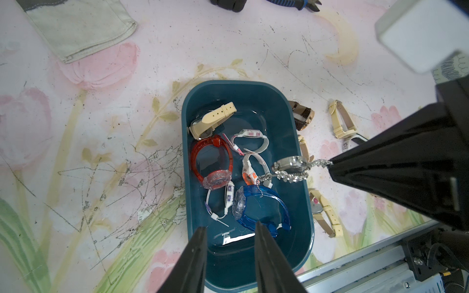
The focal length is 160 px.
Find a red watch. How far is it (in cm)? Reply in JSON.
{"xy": [217, 179], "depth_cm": 21.9}
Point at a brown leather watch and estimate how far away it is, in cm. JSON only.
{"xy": [303, 112], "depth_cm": 32.7}
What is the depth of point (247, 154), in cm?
26.7
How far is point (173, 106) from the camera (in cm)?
27.3
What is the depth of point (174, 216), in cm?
24.0
